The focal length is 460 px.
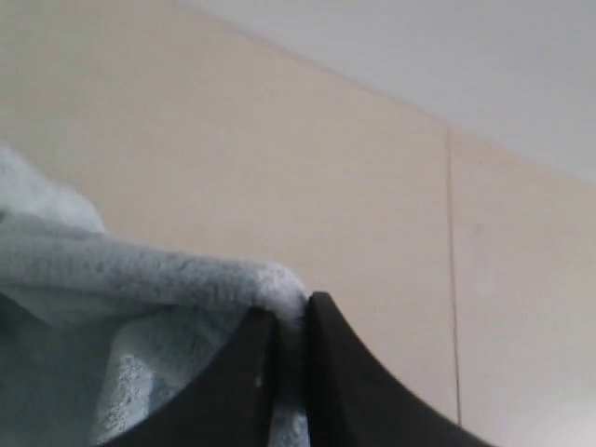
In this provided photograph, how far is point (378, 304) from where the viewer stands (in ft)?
1.543

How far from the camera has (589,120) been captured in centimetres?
57.4

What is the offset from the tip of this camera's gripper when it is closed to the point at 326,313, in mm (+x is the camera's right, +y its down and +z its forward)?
(7, -7, -16)

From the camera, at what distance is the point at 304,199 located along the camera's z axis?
0.477m

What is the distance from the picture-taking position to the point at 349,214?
49.5 centimetres

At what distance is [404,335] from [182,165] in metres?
0.279

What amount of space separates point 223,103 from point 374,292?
25.0 centimetres

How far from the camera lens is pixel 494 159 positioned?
0.635 metres

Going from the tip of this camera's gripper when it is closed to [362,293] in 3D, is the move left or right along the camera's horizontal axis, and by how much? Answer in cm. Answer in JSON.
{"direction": "right", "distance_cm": 6.8}

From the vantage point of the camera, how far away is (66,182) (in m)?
0.379

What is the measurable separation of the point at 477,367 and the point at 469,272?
0.345 ft

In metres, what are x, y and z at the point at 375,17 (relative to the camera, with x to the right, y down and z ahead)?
(0.081, -0.188, 0.469)

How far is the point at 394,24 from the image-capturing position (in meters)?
0.476

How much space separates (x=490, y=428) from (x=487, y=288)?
15.0 centimetres

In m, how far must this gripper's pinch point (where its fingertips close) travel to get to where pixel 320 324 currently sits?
0.024

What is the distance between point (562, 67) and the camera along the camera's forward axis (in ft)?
1.662

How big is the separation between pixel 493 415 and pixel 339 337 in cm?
47.5

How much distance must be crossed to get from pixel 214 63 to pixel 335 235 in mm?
222

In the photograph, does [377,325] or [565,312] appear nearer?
[377,325]

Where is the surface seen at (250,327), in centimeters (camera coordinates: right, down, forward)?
(-0.9, 2.6, 9.6)

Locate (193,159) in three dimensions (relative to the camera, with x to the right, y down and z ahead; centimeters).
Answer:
(-9.8, -4.1, 43.8)

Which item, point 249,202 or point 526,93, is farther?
point 526,93

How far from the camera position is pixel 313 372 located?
0.327 feet

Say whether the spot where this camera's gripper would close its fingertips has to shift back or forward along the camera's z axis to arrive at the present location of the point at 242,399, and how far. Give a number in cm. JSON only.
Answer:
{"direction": "back", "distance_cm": 4.9}

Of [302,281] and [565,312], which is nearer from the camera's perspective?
[302,281]
